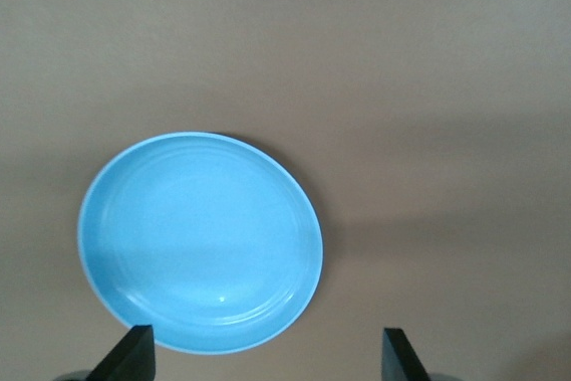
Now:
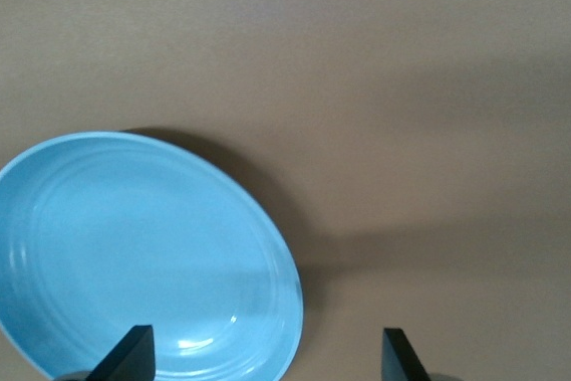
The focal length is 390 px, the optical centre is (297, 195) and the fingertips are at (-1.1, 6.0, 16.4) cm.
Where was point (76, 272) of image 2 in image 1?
[148, 238]
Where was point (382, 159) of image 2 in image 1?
[386, 170]
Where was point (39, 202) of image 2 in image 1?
[131, 182]
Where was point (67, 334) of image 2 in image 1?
[132, 287]
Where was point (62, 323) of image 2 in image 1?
[131, 279]
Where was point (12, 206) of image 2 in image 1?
[112, 184]
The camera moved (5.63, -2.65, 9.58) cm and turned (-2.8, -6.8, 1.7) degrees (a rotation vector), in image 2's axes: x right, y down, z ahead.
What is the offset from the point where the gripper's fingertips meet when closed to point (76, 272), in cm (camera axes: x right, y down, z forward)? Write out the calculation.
Same point in image 1: (148, 238)
Lens distortion: small
With the camera's turn undone = (148, 238) rotated by (2.8, 6.8, -1.7) degrees = (200, 221)
Shift in x = 200 − 76 = 124 px
Pixels from centre = 200 − 297 = -97 px
Depth = (focal length × move right − pixels from centre × move ahead) / shift = (390 × 5.63 − (-97) × 9.58) / 124 = (2195.7 − (-929.26)) / 124 = 3124.96 / 124 = 25.2 cm
Right of the camera = (x − centre x) × depth / focal length = (76 − 297) × 25.2 / 390 = -14.3 cm
Down from the camera = (y − centre y) × depth / focal length = (272 − 195) × 25.2 / 390 = 5.0 cm
From the fingertips = (right, down, depth) − fingertips = (-14.3, 5.0, 25.2) − (-1.1, 6.0, 16.4) = (-13.2, -1.0, 8.8) cm
Would the fingertips close on that exact spot? no
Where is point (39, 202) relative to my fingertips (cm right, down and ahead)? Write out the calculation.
Same point in image 1: (131, 182)
Lens distortion: small
With the camera's turn undone = (131, 182) rotated by (2.8, 6.8, -1.7) degrees = (182, 168)
Shift in x = 182 − 39 = 143 px
Pixels from centre = 182 − 297 = -115 px
Depth = (focal length × move right − pixels from centre × move ahead) / shift = (390 × 5.63 − (-115) × 9.58) / 143 = (2195.7 − (-1101.7)) / 143 = 3297.4 / 143 = 23.1 cm
Right of the camera ≈ -15.5 cm
Down from the camera ≈ 0.4 cm
From the fingertips = (right, down, depth) − fingertips = (-15.5, 0.4, 23.1) − (-1.1, 6.0, 16.4) = (-14.4, -5.6, 6.7) cm
Would the fingertips close on that exact spot? no
